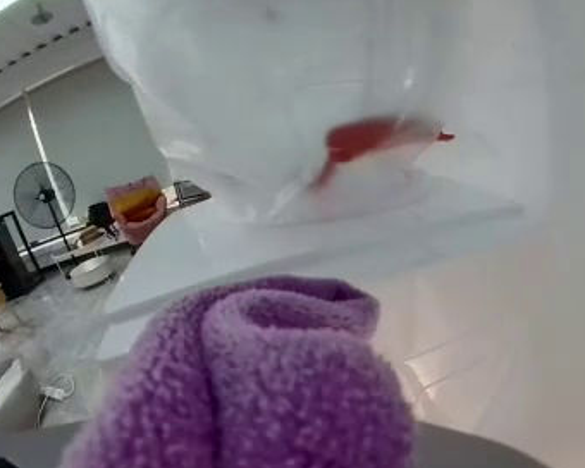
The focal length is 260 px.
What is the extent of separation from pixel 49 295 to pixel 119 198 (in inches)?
54.78

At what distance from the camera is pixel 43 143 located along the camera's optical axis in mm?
2530

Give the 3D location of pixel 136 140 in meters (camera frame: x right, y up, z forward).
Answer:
(-1.986, 1.259, 2.956)

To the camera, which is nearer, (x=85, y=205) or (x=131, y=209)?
(x=131, y=209)

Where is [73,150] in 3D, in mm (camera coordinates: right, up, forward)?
(-2865, 1182, 2712)

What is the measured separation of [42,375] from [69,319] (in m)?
0.708

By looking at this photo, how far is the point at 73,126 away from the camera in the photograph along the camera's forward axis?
8.576 feet

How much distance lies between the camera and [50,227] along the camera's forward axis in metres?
2.339

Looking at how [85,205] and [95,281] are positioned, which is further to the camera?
[85,205]

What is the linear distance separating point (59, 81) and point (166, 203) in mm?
2279

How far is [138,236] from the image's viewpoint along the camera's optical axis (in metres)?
2.453

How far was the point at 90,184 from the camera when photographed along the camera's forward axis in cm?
292.7

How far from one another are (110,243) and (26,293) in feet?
4.317

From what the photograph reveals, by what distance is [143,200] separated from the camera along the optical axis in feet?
8.555

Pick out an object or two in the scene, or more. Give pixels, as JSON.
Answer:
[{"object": "bottle", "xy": [269, 6]}, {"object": "cloth", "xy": [231, 455]}]

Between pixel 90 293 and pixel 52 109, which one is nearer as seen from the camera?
pixel 90 293

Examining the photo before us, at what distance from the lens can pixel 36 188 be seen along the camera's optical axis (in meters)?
2.156

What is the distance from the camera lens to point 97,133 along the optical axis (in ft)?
9.057
